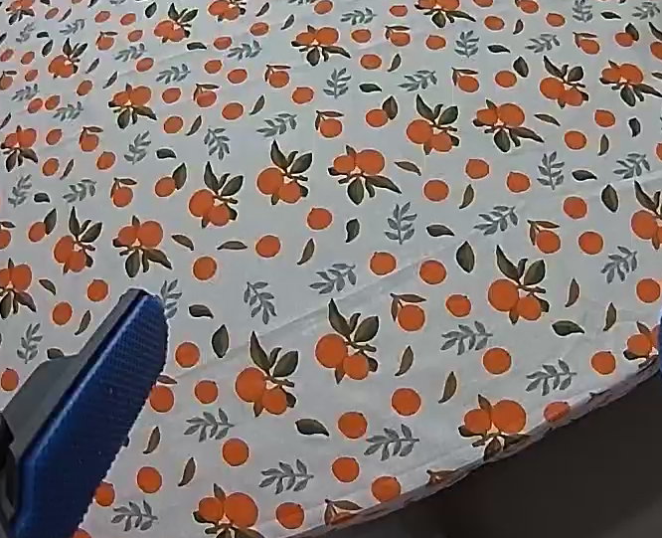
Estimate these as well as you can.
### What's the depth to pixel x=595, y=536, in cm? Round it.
The depth is 62 centimetres.

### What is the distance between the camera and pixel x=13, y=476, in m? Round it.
Somewhere near 0.08 metres.

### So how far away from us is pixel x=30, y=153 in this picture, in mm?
Approximately 580 millimetres.

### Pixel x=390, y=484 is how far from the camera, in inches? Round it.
It's about 16 inches away.

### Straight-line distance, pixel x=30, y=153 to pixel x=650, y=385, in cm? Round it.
Close to 76 centimetres.

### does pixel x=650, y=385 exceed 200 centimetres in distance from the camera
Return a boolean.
False

